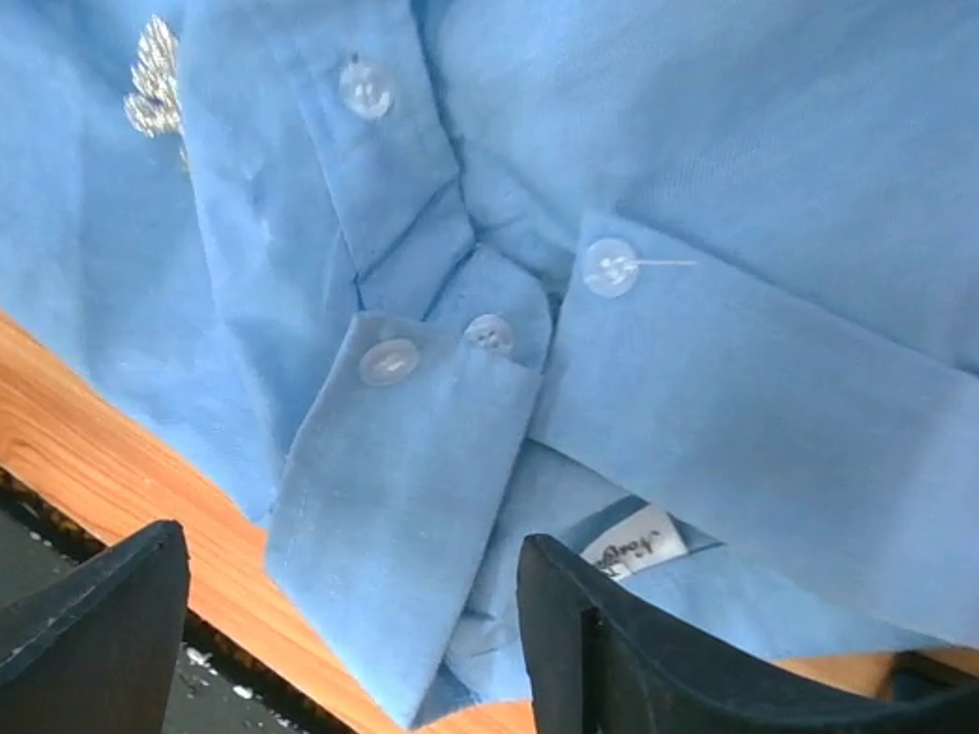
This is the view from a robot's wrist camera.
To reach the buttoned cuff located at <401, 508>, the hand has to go right.
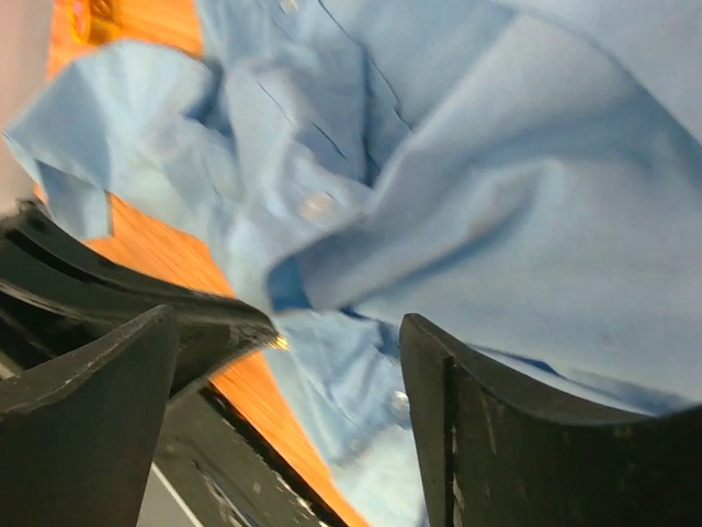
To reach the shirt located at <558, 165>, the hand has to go right.
